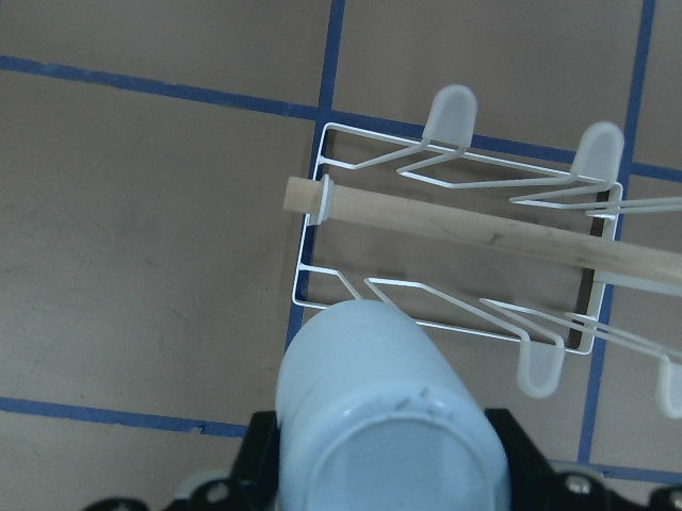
Find the distance between the surface at [564, 401] and the camera. No need to be exact.
Approximately 39 centimeters.
Length of the straight line joining the surface at [180, 257] and the surface at [25, 279]? No need to be exact.
Approximately 11 centimeters.
Locate the cup and estimate the distance from the camera (centimetres).
[388, 416], 12 centimeters
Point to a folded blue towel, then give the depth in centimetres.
No folded blue towel in view.
Tell me the distance between the camera and the rack at [320, 256]. No need to be exact.
Approximately 37 centimeters.
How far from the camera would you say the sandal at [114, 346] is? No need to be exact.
Sandal not visible.
